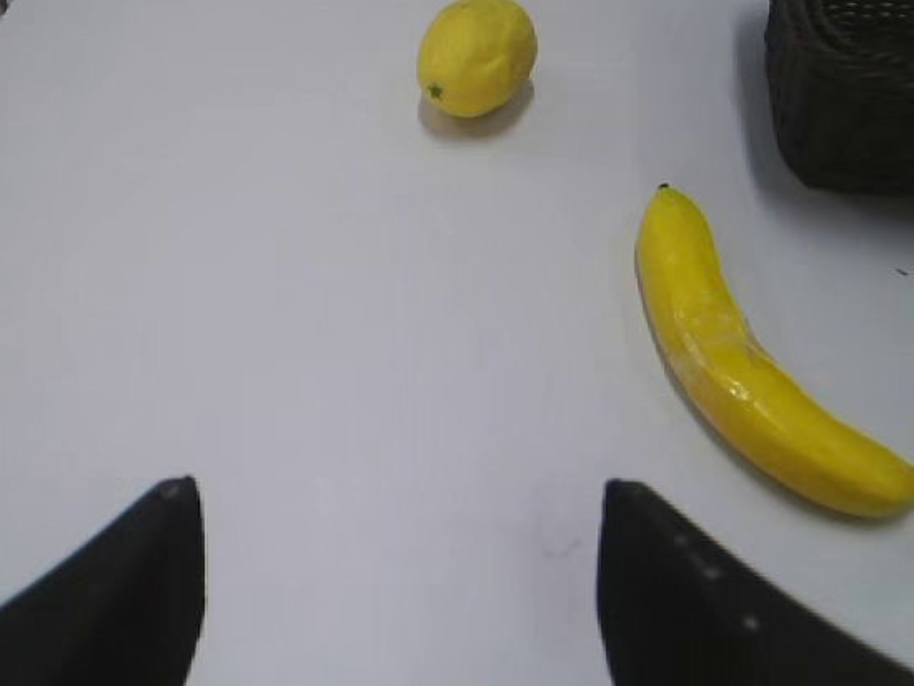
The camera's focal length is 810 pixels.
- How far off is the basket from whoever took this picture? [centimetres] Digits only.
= 39.8
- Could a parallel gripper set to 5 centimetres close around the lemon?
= No.
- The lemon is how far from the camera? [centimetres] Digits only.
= 44.8
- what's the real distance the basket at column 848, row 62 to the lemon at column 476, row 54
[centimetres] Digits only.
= 18.2
